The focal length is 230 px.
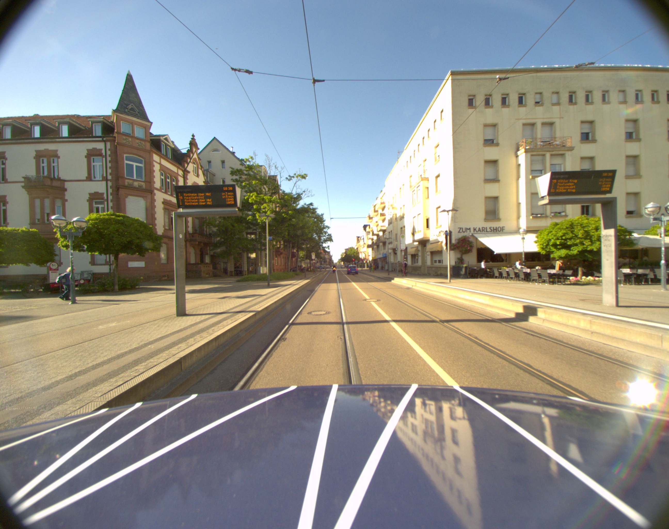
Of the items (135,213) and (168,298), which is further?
(135,213)

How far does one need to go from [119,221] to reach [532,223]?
31133 millimetres

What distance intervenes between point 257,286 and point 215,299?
258 inches

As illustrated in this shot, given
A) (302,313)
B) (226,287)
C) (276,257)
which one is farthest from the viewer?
(276,257)

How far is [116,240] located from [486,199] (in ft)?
92.6

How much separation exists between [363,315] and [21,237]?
2344 centimetres

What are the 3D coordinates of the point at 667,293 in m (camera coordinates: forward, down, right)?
(10.12, 1.14, 14.30)

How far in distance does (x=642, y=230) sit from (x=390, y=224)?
91.9ft

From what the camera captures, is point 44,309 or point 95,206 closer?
point 44,309

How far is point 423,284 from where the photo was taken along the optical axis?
1414 cm

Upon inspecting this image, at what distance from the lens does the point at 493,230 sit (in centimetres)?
2117

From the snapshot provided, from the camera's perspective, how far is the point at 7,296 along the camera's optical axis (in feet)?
50.4

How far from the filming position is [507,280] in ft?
60.5

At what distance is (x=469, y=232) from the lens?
2116cm

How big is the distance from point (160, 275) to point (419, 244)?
29858 millimetres

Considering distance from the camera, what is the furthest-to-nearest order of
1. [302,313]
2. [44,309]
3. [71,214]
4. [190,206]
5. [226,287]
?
[71,214] → [226,287] → [44,309] → [302,313] → [190,206]

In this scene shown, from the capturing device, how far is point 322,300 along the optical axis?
11.3 m

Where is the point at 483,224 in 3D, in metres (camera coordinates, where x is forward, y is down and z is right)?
(21.14, -3.86, 13.29)

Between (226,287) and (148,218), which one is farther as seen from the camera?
(148,218)

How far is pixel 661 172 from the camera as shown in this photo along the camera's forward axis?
2104 centimetres

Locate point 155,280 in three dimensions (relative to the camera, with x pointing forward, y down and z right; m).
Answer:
(23.68, 1.32, -18.18)

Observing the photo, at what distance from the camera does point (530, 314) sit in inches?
236

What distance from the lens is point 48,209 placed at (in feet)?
70.2
